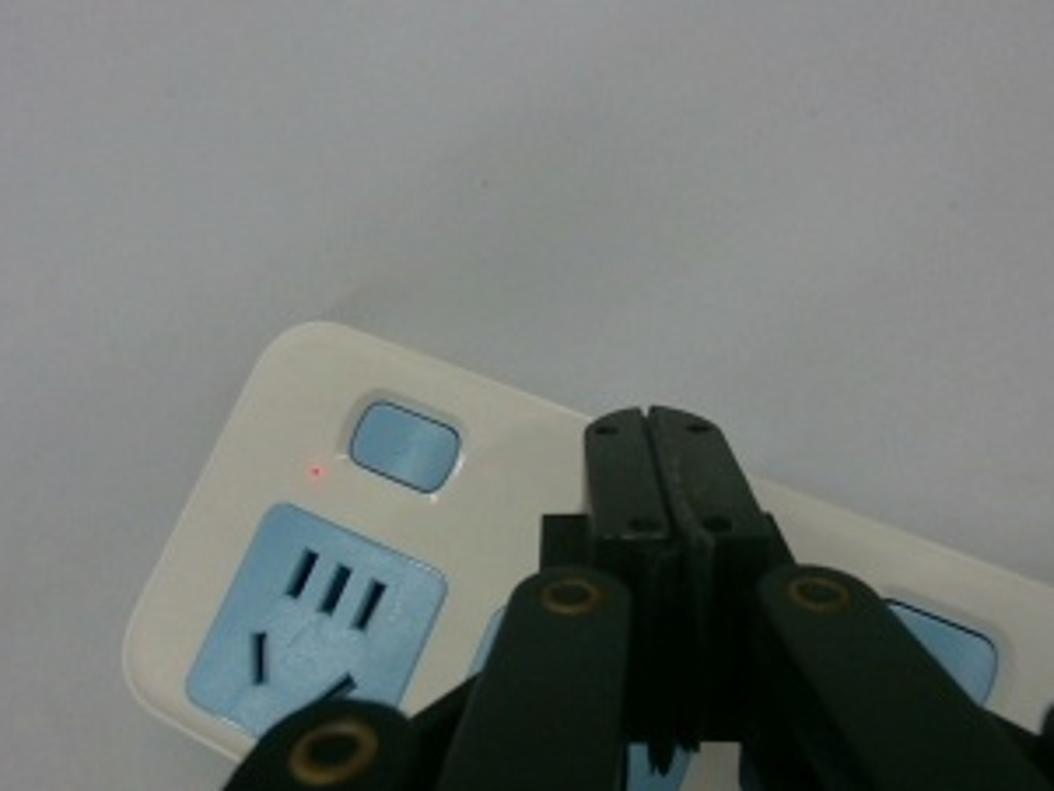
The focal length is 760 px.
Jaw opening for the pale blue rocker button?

Roughly 1.1cm

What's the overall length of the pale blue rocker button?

Roughly 1.8cm

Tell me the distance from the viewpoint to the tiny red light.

Roughly 12.6cm

